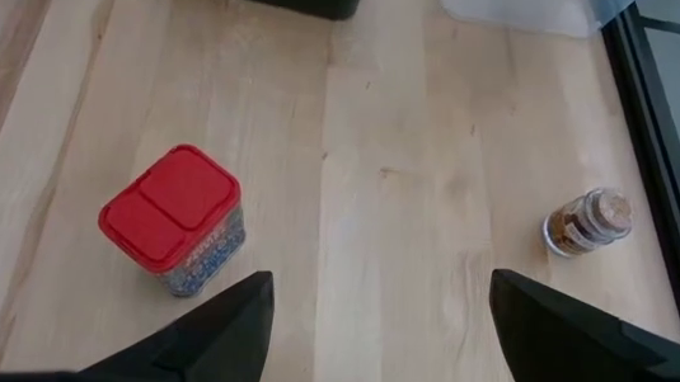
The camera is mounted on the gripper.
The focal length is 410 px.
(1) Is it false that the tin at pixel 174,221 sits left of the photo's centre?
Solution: No.
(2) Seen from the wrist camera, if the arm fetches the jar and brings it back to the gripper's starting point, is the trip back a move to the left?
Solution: Yes.
